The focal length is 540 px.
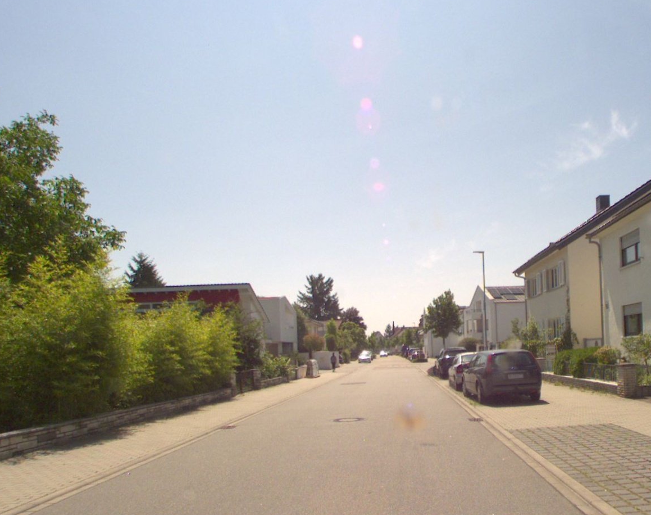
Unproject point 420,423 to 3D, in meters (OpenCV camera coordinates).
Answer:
(2.11, 3.57, 11.42)

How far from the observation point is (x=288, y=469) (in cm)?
713

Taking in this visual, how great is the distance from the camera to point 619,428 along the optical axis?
950 centimetres

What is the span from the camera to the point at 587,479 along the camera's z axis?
570 cm

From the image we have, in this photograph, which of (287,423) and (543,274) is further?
(543,274)

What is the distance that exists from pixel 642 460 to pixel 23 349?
11.4m

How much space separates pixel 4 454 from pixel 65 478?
233cm

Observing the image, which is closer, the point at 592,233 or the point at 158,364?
the point at 158,364

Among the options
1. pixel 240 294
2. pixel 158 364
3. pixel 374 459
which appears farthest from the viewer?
pixel 240 294

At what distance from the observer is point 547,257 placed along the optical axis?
96.4ft

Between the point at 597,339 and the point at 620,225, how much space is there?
809 centimetres

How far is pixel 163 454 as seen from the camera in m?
9.43

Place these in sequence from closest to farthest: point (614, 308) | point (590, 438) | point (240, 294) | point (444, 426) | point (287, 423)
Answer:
1. point (590, 438)
2. point (444, 426)
3. point (287, 423)
4. point (614, 308)
5. point (240, 294)

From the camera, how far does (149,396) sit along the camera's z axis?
15282 millimetres

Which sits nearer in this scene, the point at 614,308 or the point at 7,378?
the point at 7,378

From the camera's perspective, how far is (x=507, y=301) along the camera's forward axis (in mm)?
69718

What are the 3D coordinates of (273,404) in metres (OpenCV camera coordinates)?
(-1.68, 4.94, 18.35)

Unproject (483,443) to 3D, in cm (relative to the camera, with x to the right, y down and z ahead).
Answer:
(270, 309, 864)

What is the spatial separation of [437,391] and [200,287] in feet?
71.6

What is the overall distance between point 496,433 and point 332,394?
12676 millimetres

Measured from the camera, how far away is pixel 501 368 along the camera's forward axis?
1394 cm

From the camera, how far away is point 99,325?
12.3 meters

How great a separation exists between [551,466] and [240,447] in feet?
17.6
